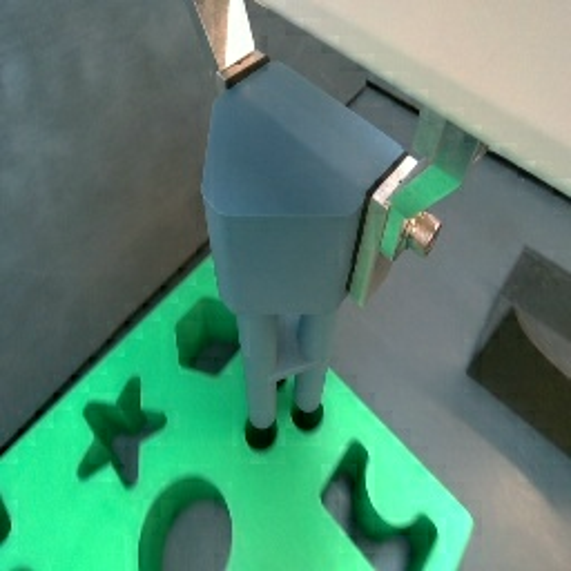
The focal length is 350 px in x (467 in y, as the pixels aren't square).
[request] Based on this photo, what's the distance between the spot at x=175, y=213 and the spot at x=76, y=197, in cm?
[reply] 8.7
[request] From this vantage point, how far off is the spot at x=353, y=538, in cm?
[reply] 24.2
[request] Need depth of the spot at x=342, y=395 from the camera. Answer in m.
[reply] 0.240
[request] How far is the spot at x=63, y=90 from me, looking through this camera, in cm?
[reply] 28.7
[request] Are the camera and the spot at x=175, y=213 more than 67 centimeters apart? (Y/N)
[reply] N
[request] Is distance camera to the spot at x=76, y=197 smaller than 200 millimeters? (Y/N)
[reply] N
